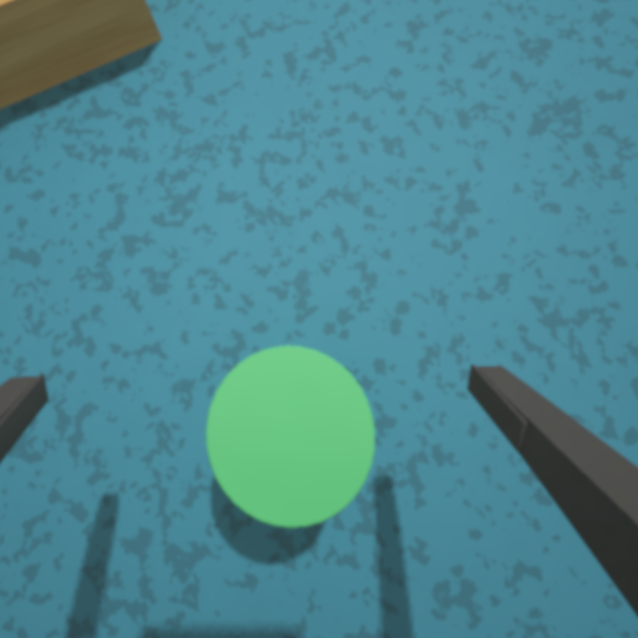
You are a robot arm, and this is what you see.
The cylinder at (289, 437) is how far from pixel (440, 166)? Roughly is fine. 16cm
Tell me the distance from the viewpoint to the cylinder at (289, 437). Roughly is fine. 13cm
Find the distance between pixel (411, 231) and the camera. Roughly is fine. 21cm
